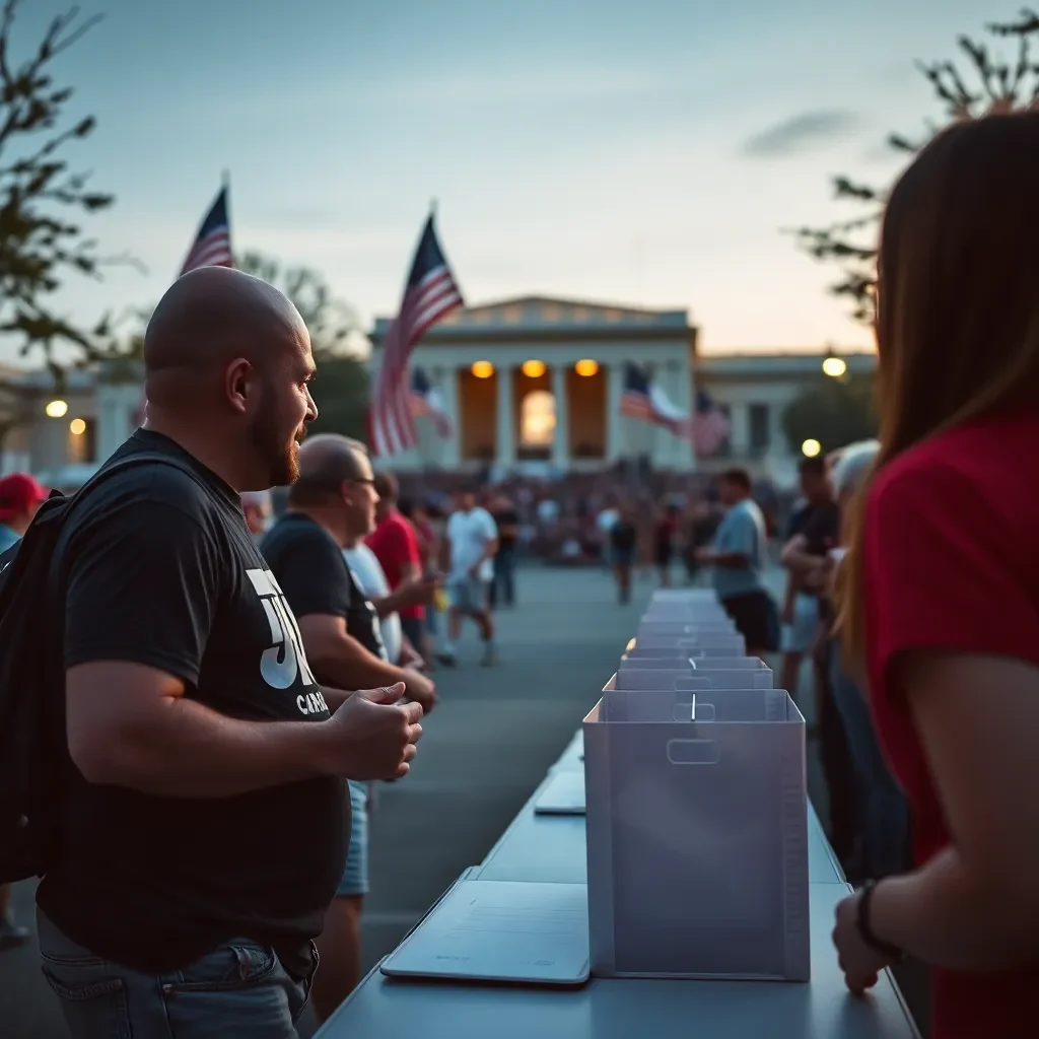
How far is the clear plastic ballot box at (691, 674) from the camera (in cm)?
242.8
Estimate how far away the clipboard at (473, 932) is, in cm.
222.7
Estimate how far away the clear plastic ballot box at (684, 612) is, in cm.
526.2
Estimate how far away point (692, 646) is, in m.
3.515
